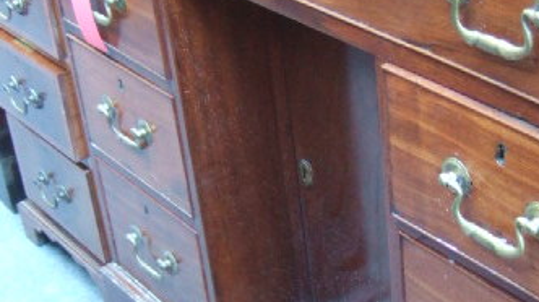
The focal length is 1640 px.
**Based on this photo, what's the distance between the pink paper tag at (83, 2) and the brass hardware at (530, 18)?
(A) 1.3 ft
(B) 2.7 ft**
B

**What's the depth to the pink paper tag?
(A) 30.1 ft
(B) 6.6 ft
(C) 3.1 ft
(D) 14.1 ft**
B

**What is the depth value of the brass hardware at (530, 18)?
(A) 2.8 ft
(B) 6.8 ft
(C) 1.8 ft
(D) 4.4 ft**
D

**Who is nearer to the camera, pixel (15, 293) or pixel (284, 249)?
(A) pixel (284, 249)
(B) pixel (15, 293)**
A

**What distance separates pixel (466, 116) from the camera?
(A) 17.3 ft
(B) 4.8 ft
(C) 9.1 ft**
B

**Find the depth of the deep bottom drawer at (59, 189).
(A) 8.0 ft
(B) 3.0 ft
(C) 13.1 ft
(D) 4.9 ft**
A

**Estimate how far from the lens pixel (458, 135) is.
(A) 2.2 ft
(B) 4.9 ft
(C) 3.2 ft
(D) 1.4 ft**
B

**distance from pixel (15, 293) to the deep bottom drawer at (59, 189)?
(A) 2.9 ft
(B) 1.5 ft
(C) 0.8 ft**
C

